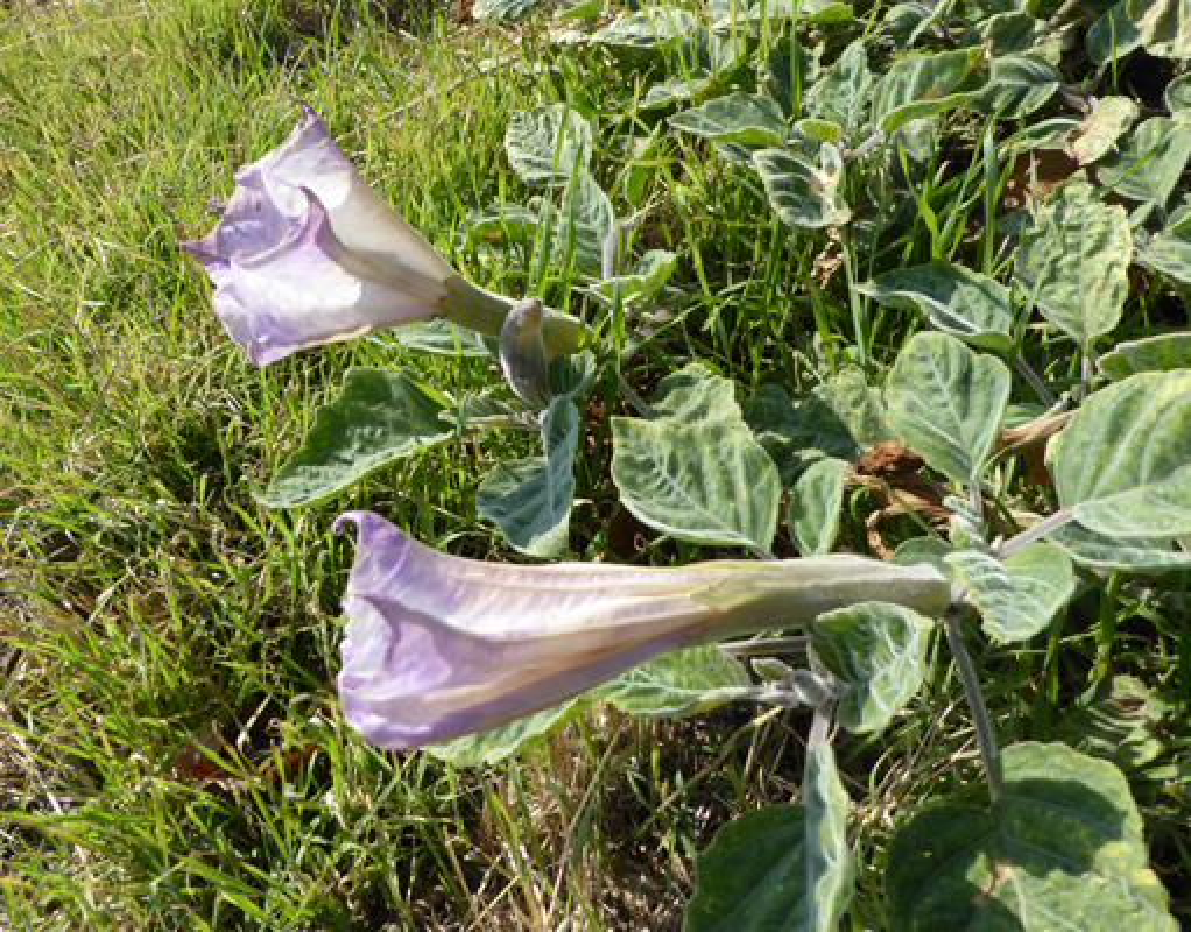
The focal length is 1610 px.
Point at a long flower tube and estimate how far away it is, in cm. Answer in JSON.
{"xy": [555, 627], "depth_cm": 42.2}
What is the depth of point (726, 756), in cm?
55.4
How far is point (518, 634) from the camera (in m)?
0.418
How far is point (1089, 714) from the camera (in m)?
0.519
